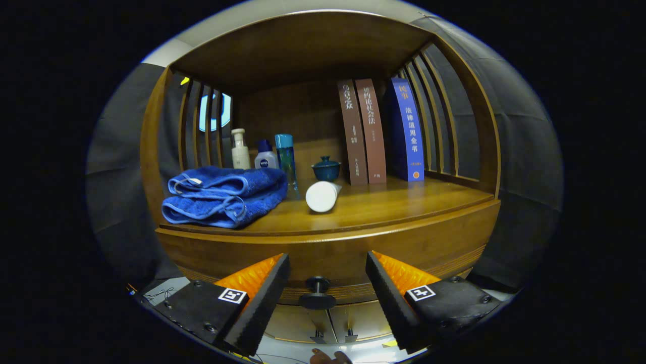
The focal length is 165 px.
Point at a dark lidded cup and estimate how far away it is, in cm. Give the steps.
Position in the image: (326, 170)
Edge pixels: (312, 167), (339, 170)
Span in pixels = √((339 − 312)² + (170 − 167)²) = 27 px
Physical span ≈ 6.4 cm
Distance = focal length × physical span ÷ span in pixels = 165 × 6.4 ÷ 27 = 39.1 cm
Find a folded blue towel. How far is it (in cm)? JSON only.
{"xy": [224, 194], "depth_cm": 18.2}
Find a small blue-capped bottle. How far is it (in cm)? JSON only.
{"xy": [265, 157], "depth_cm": 38.2}
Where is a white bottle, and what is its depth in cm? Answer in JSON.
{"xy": [240, 148], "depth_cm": 35.9}
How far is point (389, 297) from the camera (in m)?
0.072
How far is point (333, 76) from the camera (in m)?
0.400
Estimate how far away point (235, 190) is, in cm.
19.1
